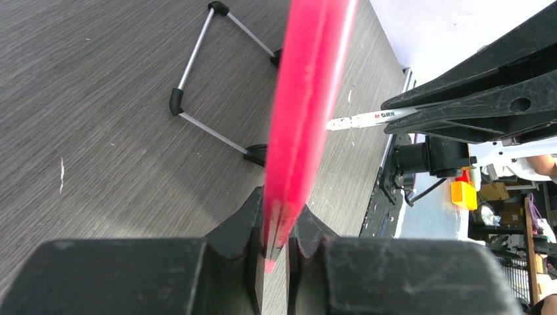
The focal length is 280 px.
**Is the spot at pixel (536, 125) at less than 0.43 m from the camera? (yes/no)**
Yes.

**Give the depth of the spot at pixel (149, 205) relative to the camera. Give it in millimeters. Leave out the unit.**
247

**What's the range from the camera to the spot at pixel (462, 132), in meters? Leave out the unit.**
0.213

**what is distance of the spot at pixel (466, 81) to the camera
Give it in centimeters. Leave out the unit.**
18.2

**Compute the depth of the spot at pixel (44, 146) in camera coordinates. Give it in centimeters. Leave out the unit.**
20.1

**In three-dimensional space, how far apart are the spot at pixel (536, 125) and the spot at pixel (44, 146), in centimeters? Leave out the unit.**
33.4

